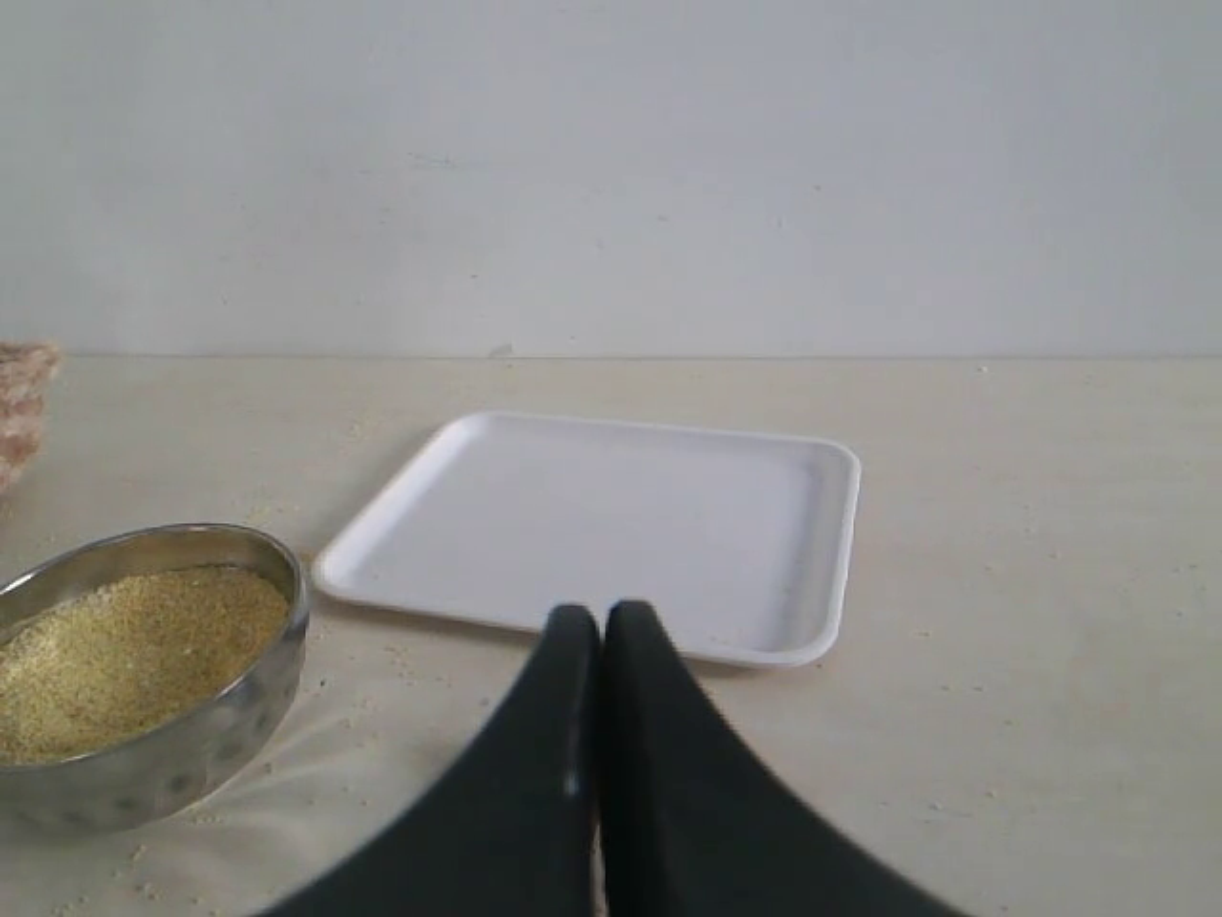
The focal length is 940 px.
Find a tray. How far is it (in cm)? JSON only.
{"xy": [524, 514], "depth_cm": 52.4}
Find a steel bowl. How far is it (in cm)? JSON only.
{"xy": [138, 782], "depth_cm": 31.6}
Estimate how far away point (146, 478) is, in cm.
59.8
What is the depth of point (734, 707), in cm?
39.0
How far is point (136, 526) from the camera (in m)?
0.550
